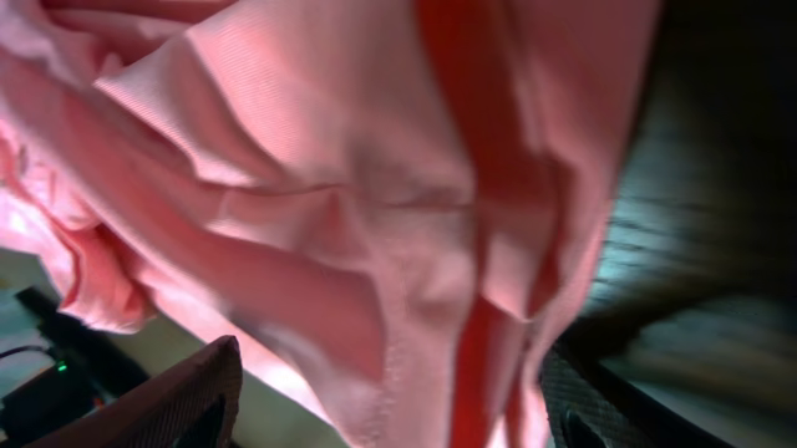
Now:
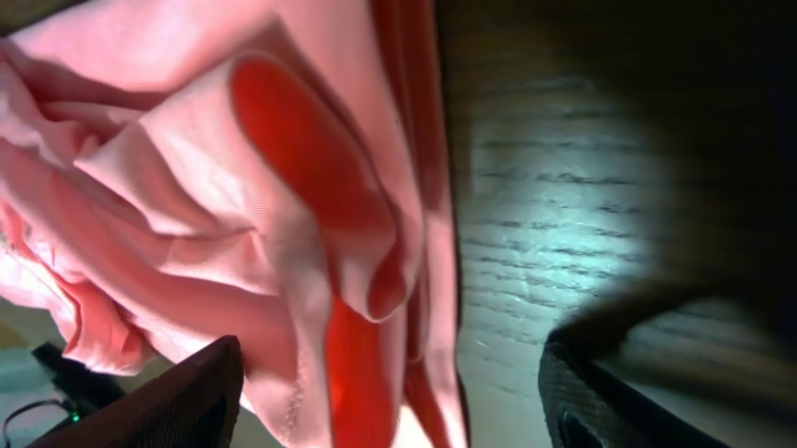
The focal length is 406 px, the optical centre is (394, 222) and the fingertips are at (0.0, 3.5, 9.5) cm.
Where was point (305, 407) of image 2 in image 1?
[399, 416]
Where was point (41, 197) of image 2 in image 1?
[51, 124]
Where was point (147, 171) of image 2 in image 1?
[194, 100]
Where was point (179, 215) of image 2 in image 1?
[235, 161]
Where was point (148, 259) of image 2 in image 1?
[191, 213]
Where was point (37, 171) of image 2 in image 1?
[46, 90]
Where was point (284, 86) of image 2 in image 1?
out of view
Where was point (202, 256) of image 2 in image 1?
[263, 216]
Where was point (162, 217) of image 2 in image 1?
[212, 160]
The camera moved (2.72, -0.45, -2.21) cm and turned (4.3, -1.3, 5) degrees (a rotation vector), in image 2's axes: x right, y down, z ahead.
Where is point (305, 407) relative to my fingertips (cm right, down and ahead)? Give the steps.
Same point in image 1: (399, 416)
Lens distortion: small
Corrected for the turn = (399, 416) rotated by (-4.3, 1.3, -5) degrees = (428, 453)
Shift in x = 428 - 305 = 123 px
Pixels from centre = 428 - 394 = 34 px
Depth = (focal length * move right - pixels from centre * move ahead) / shift = (406 * 2.72 - 34 * (-2.21)) / 123 = (1104.32 - (-75.14)) / 123 = 1179.46 / 123 = 9.6 cm
Right of the camera = (x - centre x) * depth / focal length = (305 - 394) * 9.6 / 406 = -2.1 cm
Down from the camera = (y - centre y) * depth / focal length = (407 - 222) * 9.6 / 406 = 4.4 cm
From the fingertips = (right, down, depth) - fingertips = (-2.1, 4.4, 9.6) - (0.0, 3.5, 9.5) = (-2.1, 0.9, 0.1) cm
Would closing now pinch that exact spot? maybe
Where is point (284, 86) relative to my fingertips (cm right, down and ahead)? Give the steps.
Same point in image 1: out of view, so can't triangulate
Depth by eye: about 7.5 cm
Right of the camera = (x - centre x) * depth / focal length = (284 - 394) * 7.5 / 406 = -2.0 cm
Down from the camera = (y - centre y) * depth / focal length = (86 - 222) * 7.5 / 406 = -2.5 cm
From the fingertips = (right, down, depth) - fingertips = (-2.0, -2.5, 7.5) - (0.0, 3.5, 9.5) = (-2.0, -6.0, -2.0) cm
Would closing now pinch that exact spot? no
